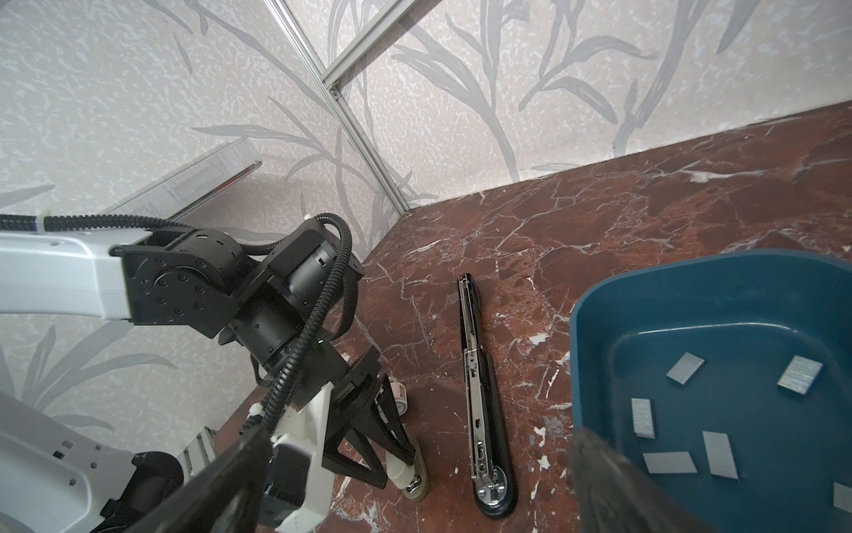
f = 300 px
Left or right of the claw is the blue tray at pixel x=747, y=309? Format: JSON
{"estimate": "right"}
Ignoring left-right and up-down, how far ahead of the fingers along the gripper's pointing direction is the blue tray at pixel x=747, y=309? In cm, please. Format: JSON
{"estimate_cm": 13.5}
